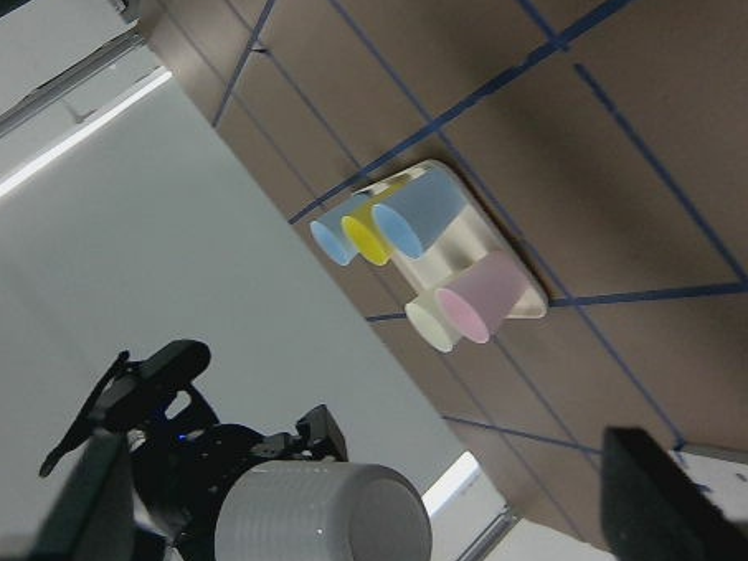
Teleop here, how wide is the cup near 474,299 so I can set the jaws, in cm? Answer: 6.5 centimeters
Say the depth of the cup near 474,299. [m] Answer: 0.821 meters
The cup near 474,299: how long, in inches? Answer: 4.1 inches
